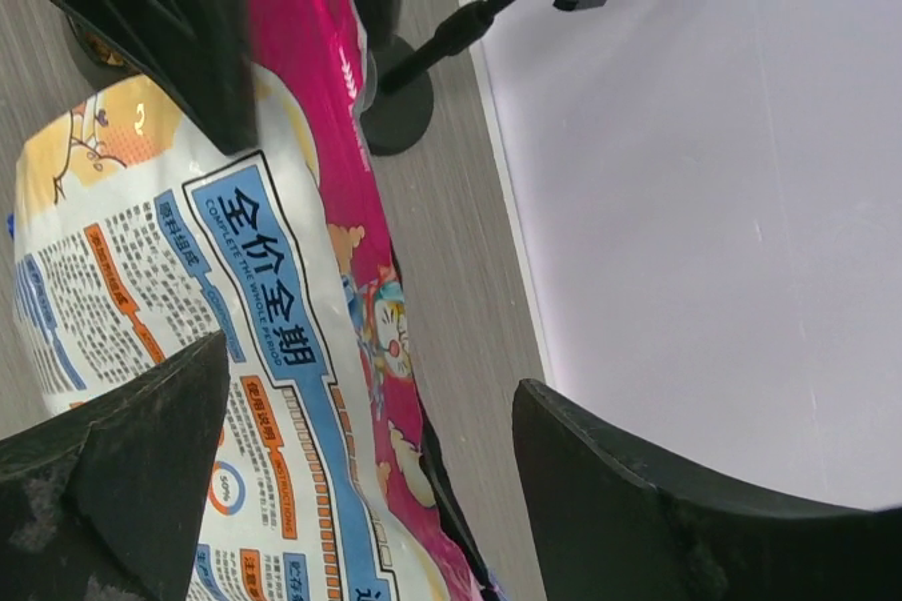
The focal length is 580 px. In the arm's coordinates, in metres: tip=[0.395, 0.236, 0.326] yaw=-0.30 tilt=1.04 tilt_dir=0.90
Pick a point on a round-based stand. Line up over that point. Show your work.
Round-based stand: at (399, 113)
Going straight down, the gripper lands at: (269, 375)
Offset right in the picture ≈ 0.201 m
Offset up in the picture ≈ 0.217 m
Picture right, in the arm's axes = (cos(yaw), sin(yaw)) = (cos(-0.30), sin(-0.30)) = (0.955, -0.296)
Picture up, in the arm's axes = (-sin(yaw), cos(yaw)) = (0.296, 0.955)
Move = offset right × picture right + offset up × picture up = 0.201 × (0.955, -0.296) + 0.217 × (0.296, 0.955) = (0.256, 0.148) m
New position = tip + move = (0.395, 0.236) + (0.256, 0.148) = (0.651, 0.384) m
Distance to move = √(0.256² + 0.148²) = 0.296 m
Lined up before moving (within 0.02 m)? 0.296 ≥ 0.02, so no
